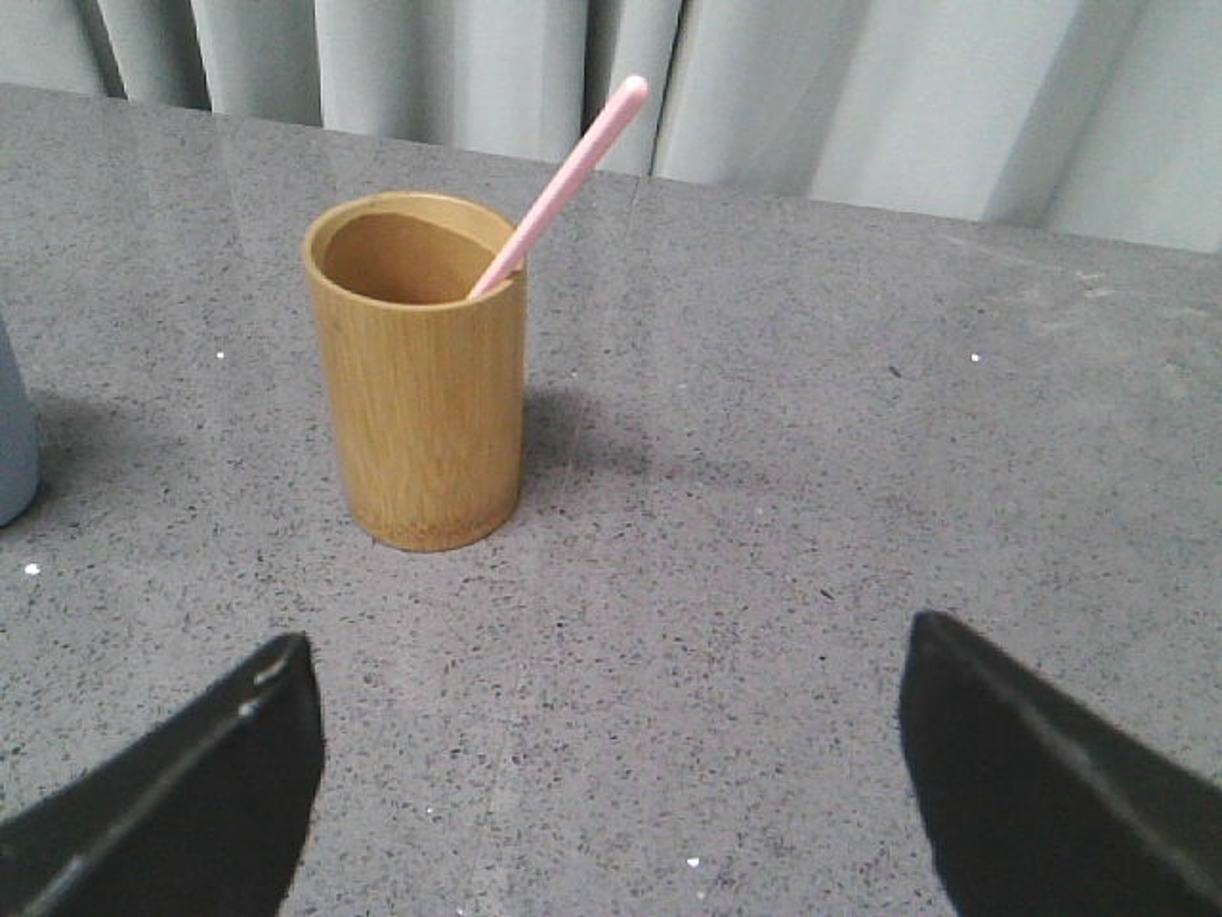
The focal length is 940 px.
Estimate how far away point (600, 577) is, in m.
0.41
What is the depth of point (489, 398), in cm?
35.6
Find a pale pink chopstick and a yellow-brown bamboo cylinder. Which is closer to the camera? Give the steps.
Pale pink chopstick: pixel (631, 96), depth ≈ 26.8 cm
Yellow-brown bamboo cylinder: pixel (422, 362), depth ≈ 33.1 cm
Depths: 26.8 < 33.1
Closer to the camera: pale pink chopstick
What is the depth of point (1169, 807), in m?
0.07
